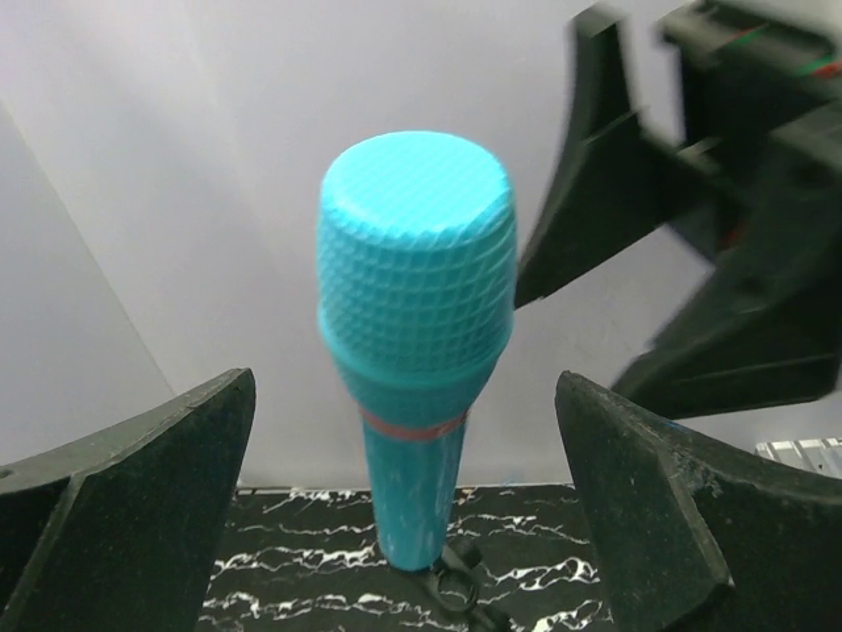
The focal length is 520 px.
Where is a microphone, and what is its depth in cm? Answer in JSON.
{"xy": [416, 216], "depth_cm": 8.6}
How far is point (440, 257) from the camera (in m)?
0.087
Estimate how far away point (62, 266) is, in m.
0.570
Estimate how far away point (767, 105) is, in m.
0.134
